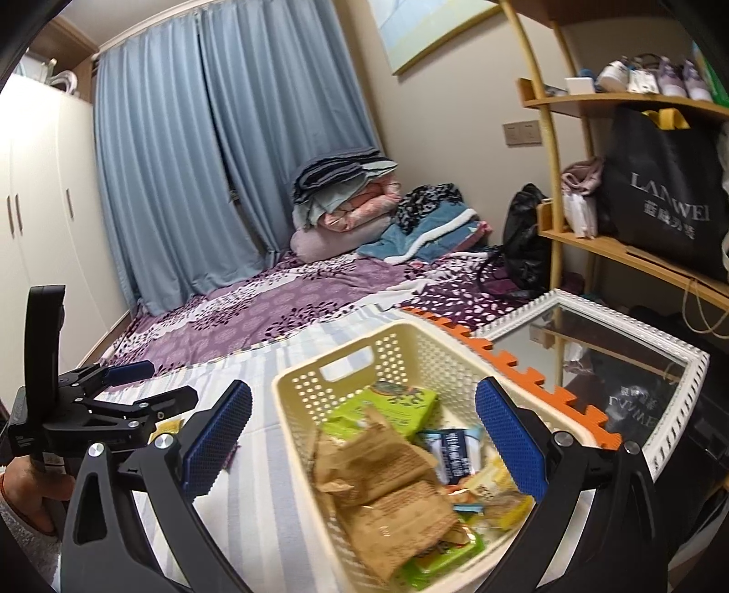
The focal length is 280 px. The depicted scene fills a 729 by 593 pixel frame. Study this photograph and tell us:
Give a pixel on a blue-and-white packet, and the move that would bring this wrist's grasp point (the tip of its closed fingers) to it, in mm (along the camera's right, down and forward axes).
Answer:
(451, 452), offset (82, 106, 99)

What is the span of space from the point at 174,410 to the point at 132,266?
1727mm

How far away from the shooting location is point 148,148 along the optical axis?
1111mm

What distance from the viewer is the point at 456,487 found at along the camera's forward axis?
19.9cm

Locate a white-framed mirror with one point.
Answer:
(606, 338)

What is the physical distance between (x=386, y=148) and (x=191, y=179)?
1253 millimetres

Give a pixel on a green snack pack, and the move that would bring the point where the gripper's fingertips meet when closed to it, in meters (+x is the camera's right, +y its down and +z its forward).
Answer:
[387, 404], offset (0.026, 0.079, 0.170)

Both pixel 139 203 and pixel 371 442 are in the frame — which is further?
pixel 139 203

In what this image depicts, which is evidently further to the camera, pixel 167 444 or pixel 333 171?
pixel 333 171

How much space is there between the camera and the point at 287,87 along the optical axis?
137.3 centimetres

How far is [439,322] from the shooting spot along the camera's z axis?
547 millimetres

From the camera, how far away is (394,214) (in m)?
1.435

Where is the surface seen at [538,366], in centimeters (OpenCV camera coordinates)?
(27.1, 10.2, 36.8)

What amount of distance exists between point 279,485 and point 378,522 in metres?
0.178

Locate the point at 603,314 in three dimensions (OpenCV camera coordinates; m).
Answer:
(0.463, 0.027, 0.394)

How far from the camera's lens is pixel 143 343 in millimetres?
1053

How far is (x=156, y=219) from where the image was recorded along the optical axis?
1.275 m

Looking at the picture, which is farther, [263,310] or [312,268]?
[312,268]

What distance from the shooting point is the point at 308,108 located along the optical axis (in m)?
1.463

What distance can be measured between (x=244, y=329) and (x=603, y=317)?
105.5cm
